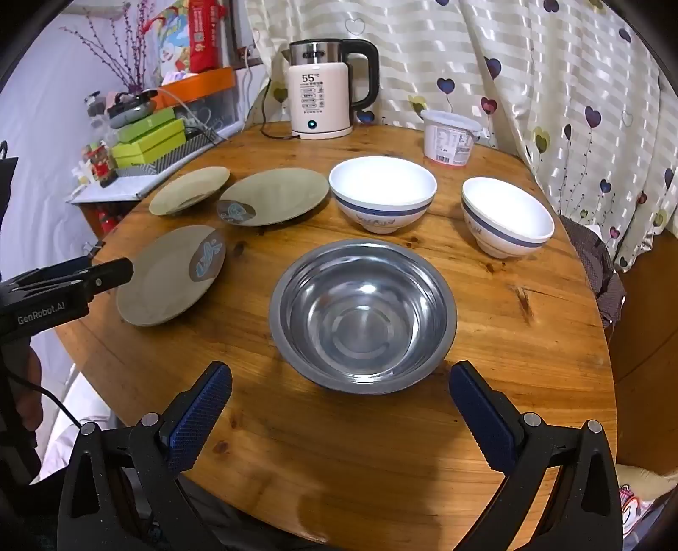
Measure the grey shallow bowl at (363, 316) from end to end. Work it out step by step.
Actual size ~ 12.8 cm
Opposite edges: (269, 316), (457, 316)
Apparent size = 457 - 269 = 188 px
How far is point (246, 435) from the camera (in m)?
0.152
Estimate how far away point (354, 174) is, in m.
0.275
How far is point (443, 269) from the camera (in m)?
0.245
